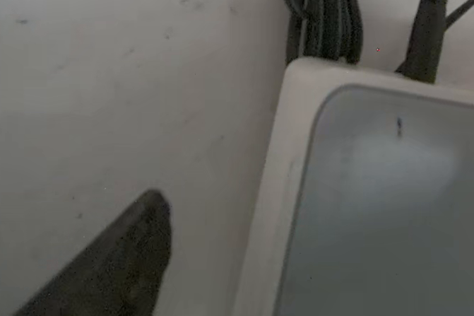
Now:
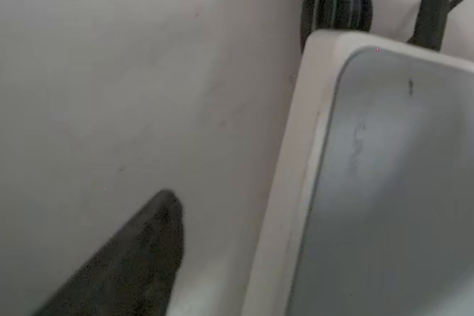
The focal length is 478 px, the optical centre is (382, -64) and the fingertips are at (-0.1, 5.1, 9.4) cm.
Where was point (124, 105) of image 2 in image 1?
[86, 142]
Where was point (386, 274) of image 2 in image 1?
out of view
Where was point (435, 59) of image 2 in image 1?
[427, 92]
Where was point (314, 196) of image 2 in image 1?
[288, 260]
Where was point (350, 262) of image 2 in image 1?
out of view
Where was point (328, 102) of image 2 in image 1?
[302, 151]
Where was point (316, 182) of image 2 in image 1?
[289, 243]
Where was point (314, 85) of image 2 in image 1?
[291, 128]
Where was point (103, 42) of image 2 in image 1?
[62, 72]
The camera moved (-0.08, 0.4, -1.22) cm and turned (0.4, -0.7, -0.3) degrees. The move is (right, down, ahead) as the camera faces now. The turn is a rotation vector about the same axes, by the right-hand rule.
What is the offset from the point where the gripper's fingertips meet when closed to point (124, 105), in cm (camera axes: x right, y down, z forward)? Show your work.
Match in image 1: (86, 142)
Lens distortion: small
Corrected for the turn = (86, 142) rotated by (-0.4, 0.7, 0.3) degrees = (92, 143)
Shift in y = 143 - 105 = 38 px
Pixels from centre = 143 - (-64) = 207 px
Depth = (focal length * move down - pixels from centre * move ahead) / shift = (478 * 0.4 - 207 * (-1.22)) / 38 = (191.2 - (-252.54)) / 38 = 443.74 / 38 = 11.7 cm
Right of the camera ~ -6.3 cm
Down from the camera ~ 3.9 cm
From the fingertips = (right, down, depth) - fingertips = (-6.3, 3.9, 11.7) - (-0.1, 5.1, 9.4) = (-6.2, -1.2, 2.3) cm
Between the fingers? no
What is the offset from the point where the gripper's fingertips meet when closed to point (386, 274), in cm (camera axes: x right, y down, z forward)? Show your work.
Match in image 1: out of view, so can't triangulate
Depth by eye ~ 10.7 cm
Right of the camera ~ 0.1 cm
Down from the camera ~ 7.1 cm
From the fingertips = (right, down, depth) - fingertips = (0.1, 7.1, 10.7) - (-0.1, 5.1, 9.4) = (0.2, 2.0, 1.3) cm
Between the fingers? no
